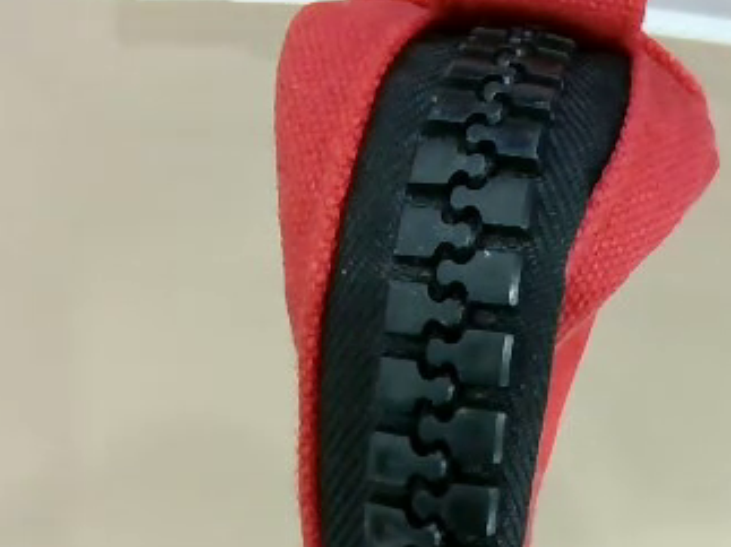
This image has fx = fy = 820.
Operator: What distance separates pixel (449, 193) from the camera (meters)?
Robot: Around 0.074 m.
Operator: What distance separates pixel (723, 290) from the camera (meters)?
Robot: Around 0.386 m.
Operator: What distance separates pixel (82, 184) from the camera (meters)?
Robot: Around 0.381 m.
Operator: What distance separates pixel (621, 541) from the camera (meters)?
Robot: Around 0.401 m.
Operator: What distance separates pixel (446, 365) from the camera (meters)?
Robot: Around 0.071 m.
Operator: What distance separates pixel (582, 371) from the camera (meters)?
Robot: Around 0.390 m.
